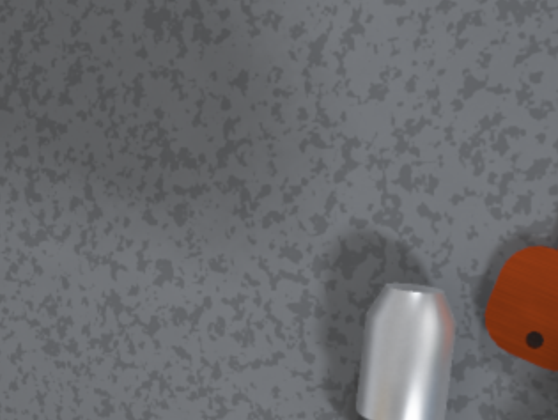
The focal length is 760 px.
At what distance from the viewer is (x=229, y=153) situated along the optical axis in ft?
0.66

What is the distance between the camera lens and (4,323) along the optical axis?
0.23 meters

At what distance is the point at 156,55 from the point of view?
0.21 metres

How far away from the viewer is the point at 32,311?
0.746 ft

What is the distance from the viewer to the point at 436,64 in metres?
0.18

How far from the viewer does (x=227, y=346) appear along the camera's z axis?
0.658 feet

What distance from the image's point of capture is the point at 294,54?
19.2 centimetres

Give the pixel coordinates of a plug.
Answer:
(404, 378)
